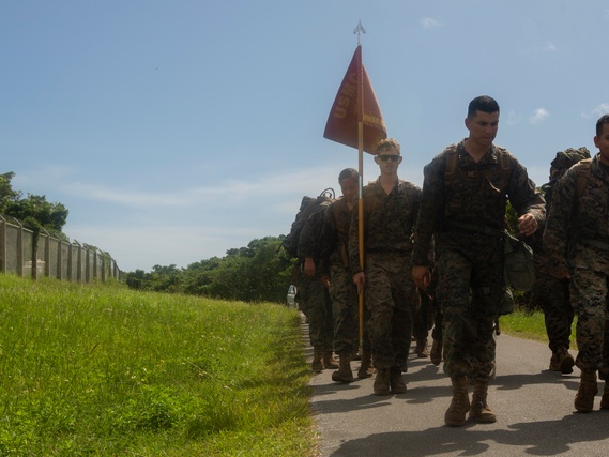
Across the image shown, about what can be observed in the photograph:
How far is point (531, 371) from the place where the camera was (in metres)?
9.21

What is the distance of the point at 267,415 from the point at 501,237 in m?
2.07

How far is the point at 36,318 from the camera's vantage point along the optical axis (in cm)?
1138

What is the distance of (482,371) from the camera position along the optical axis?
19.7 ft

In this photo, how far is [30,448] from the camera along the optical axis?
580 centimetres

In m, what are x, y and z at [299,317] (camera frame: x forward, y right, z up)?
(26.36, -0.15, -2.60)

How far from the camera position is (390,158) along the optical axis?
822cm

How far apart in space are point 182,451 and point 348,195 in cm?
445

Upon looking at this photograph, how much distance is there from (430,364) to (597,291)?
15.2 feet

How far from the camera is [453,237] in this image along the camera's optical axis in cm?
621

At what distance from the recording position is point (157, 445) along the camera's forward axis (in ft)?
18.9

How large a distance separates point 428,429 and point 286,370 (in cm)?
455

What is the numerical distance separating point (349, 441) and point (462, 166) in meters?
2.01

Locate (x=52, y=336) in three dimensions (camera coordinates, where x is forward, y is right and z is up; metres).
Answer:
(10.36, -2.86, -1.23)

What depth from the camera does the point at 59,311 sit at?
1273 centimetres

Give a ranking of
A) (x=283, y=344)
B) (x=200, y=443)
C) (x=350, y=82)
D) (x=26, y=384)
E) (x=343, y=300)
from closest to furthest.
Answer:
(x=200, y=443)
(x=26, y=384)
(x=343, y=300)
(x=350, y=82)
(x=283, y=344)

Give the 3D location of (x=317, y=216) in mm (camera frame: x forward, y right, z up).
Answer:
(9859, 142, 127)

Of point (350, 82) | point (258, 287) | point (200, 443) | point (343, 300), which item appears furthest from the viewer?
point (258, 287)

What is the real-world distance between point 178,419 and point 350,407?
1351 millimetres

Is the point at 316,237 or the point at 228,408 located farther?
the point at 316,237

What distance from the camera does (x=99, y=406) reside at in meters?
7.10

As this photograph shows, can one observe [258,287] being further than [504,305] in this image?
Yes

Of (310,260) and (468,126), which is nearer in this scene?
(468,126)
